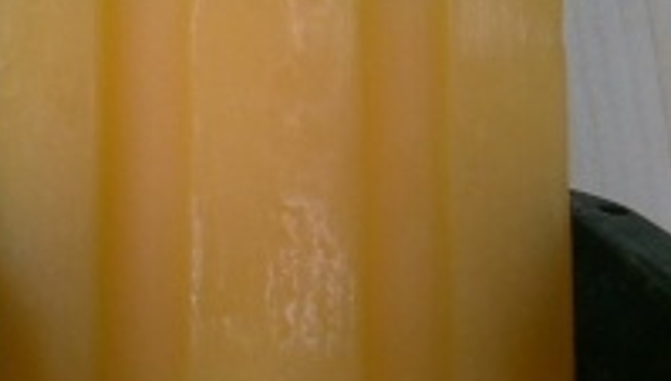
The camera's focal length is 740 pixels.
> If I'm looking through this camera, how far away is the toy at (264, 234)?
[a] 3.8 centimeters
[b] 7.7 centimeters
[b] 7.7 centimeters
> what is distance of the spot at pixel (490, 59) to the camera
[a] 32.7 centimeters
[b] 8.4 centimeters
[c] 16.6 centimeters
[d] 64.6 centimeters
[b] 8.4 centimeters
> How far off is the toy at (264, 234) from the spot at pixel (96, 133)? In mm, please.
21 millimeters
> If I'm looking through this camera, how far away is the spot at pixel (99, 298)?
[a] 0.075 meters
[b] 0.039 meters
[a] 0.075 meters
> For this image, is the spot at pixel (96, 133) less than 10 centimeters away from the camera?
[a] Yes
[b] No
[a] Yes
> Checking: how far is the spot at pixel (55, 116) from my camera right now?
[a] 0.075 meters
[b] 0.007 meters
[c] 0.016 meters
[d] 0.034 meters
[a] 0.075 meters
